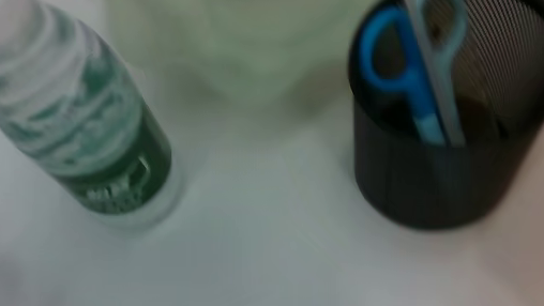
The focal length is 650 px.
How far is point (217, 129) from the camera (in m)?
0.380
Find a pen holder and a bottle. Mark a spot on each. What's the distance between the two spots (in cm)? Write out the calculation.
Pen holder: pixel (452, 156), depth ≈ 25.5 cm
Bottle: pixel (66, 119), depth ≈ 26.5 cm
Difference across the image ≈ 15.4 cm
Depth difference = 26.5 − 25.5 = 1.0 cm
Total distance = √(difference across the image² + depth difference²) = √(15.4² + 1.0²) = 15.4 cm
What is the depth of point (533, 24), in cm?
26.7
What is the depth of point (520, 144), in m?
0.254
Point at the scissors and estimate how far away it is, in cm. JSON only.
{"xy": [404, 55], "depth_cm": 28.0}
